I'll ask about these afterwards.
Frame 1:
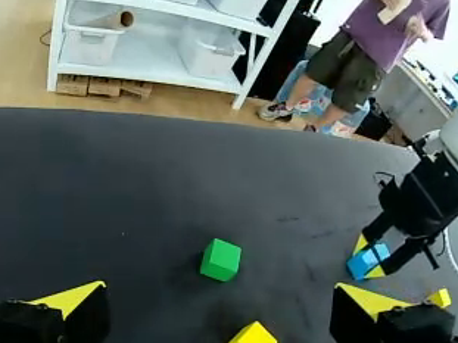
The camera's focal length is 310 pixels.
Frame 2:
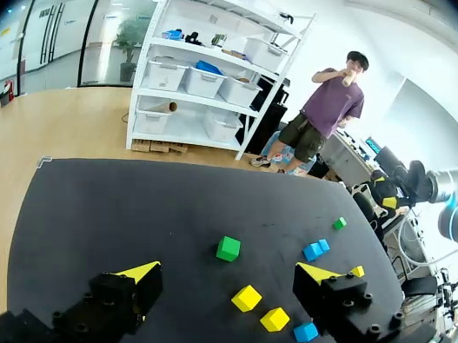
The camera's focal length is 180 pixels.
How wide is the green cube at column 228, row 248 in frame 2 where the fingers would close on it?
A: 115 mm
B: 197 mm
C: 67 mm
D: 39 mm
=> D: 39 mm
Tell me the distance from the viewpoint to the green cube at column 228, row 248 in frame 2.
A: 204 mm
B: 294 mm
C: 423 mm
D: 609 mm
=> B: 294 mm
